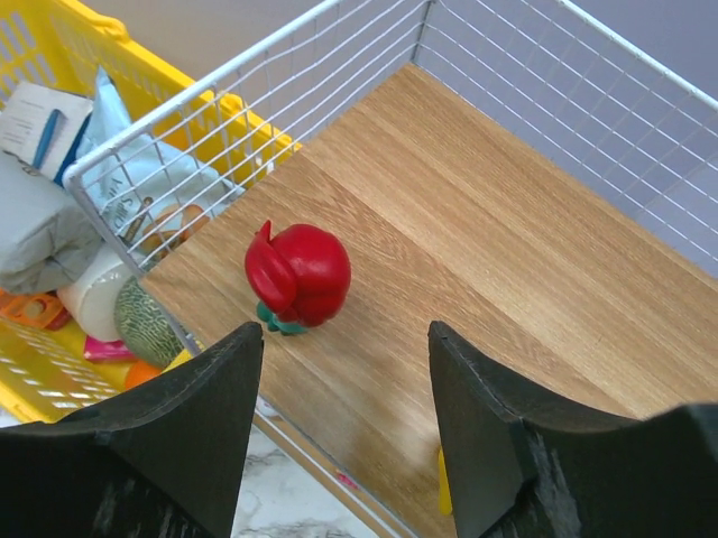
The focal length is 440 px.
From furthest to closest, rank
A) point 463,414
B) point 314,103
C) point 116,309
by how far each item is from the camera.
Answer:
point 314,103
point 116,309
point 463,414

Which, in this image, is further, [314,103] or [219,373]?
[314,103]

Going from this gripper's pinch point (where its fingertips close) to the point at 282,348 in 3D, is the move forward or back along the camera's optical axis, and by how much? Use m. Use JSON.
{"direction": "forward", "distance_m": 0.026}

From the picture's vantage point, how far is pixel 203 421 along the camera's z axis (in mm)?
93

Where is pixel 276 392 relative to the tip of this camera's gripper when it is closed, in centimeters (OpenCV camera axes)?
(-2.7, 2.7, 1.9)

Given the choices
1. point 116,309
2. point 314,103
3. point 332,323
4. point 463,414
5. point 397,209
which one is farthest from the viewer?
point 314,103

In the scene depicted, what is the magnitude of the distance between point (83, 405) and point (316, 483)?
27.8 centimetres

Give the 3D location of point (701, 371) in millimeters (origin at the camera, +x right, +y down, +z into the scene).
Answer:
(157, 46, 201)

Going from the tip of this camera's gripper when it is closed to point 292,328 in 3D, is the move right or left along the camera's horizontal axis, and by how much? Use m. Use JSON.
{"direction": "left", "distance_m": 0.021}

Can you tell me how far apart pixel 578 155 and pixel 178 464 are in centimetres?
53.6

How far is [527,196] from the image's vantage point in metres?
0.227

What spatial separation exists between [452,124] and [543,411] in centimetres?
19.8

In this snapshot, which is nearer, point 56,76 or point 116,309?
point 116,309

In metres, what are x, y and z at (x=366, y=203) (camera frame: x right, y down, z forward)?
(0.002, -0.032, 0.209)

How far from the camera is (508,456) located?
0.065 m

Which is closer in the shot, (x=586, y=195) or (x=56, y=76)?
(x=586, y=195)

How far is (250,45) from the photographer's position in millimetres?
498

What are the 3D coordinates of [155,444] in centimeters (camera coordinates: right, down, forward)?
(-3.4, 2.8, 7.1)

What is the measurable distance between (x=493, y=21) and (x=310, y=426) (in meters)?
0.446

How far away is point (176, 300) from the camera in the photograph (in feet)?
0.577

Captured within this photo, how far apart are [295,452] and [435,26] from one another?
47.4 centimetres

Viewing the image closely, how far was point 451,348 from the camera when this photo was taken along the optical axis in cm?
11.2

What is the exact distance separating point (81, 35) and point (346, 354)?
0.534 m

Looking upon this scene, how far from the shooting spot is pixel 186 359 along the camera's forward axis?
0.340m

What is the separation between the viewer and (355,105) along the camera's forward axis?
23.3 cm

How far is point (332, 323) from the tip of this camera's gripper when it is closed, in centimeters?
3.4

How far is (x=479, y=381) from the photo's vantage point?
0.090 m
